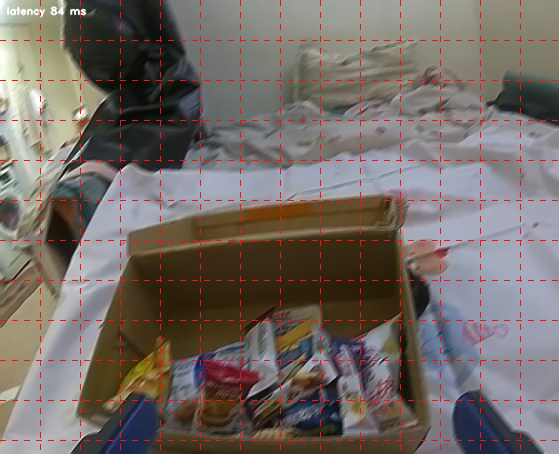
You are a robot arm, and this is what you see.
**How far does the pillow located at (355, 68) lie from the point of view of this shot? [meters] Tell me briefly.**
1.522 m from the camera.

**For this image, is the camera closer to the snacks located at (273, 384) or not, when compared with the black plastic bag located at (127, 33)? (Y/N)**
Y

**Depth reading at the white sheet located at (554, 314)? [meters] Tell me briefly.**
Its depth is about 0.302 m.

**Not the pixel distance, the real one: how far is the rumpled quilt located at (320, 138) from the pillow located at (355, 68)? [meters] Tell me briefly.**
roughly 0.735 m

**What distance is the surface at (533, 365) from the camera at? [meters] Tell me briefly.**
Around 0.270 m.

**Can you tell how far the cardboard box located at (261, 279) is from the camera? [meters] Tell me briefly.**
Its depth is about 0.377 m.

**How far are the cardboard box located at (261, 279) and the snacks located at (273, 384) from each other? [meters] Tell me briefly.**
Looks like 0.127 m.

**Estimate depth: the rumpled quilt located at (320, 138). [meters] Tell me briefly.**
1.013 m.

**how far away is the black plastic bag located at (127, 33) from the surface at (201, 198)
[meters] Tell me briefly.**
That's roughly 0.729 m.

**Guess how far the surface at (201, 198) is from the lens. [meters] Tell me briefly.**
I'd say 0.803 m.

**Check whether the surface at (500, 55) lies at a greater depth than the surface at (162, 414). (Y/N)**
Y

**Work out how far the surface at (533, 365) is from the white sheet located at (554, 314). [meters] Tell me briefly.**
Straight line: 0.074 m.

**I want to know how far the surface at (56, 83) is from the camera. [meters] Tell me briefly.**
Maybe 3.059 m.

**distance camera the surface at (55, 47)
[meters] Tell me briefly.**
It's about 3.000 m away.

